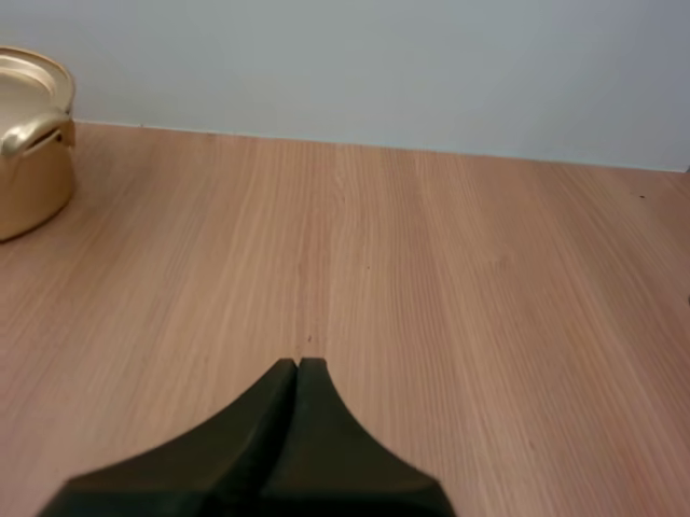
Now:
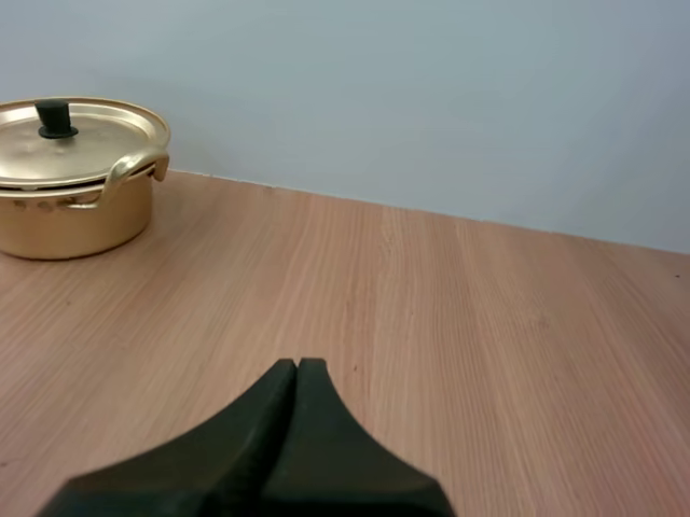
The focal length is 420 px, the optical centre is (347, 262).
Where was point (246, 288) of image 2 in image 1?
[189, 259]
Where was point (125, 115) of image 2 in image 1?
[18, 65]
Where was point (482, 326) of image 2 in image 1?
[442, 275]
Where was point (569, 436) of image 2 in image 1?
[527, 385]
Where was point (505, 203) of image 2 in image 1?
[466, 131]
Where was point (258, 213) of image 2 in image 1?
[198, 167]
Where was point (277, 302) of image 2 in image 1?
[224, 271]
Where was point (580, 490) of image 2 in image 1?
[535, 439]
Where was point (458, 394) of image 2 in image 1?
[417, 354]
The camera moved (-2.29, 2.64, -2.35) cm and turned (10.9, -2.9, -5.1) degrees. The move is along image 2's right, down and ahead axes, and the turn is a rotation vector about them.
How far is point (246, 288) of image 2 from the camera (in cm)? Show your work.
Same point in image 1: (189, 259)
Lens distortion: small
Without the rotation = (189, 259) rotated by (-10.9, 2.9, 5.1) degrees = (208, 326)
Shift in x = 208 − 246 = -38 px
Pixels from centre = 208 − 347 = -139 px
Depth = (focal length × move right − pixels from centre × move ahead) ÷ shift = (420 × (-2.29) − (-139) × (-2.35)) ÷ (-38) = (-961.8 − 326.65) ÷ (-38) = -1288.45 ÷ (-38) = 33.9 cm
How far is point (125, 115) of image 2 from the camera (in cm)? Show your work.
Same point in image 1: (18, 65)
Lens distortion: small
Without the rotation = (18, 65) rotated by (-10.9, 2.9, 5.1) degrees = (85, 136)
Shift in x = 85 − 125 = -40 px
Pixels from centre = 85 − 347 = -262 px
Depth = (focal length × move right − pixels from centre × move ahead) ÷ shift = (420 × (-2.29) − (-262) × (-2.35)) ÷ (-40) = (-961.8 − 615.7) ÷ (-40) = -1577.5 ÷ (-40) = 39.4 cm
